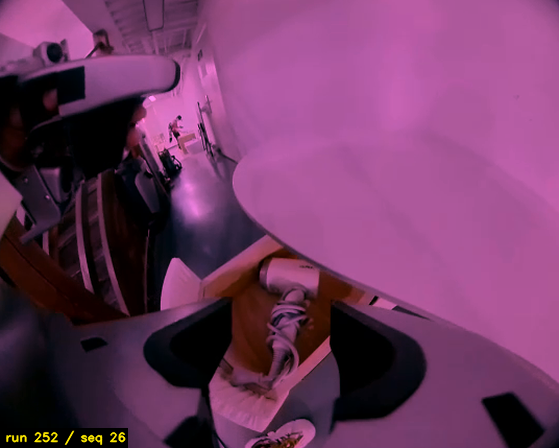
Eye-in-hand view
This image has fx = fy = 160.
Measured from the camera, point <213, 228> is 1.47 m away.
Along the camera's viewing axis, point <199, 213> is 1.65 m out.
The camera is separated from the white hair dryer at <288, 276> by 0.30 m.
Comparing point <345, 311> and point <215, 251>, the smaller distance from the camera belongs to point <345, 311>.
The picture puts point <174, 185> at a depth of 2.27 m.
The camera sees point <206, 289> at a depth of 0.26 m.
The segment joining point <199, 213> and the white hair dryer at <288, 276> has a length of 1.64 m.
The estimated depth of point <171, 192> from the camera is 2.09 m.
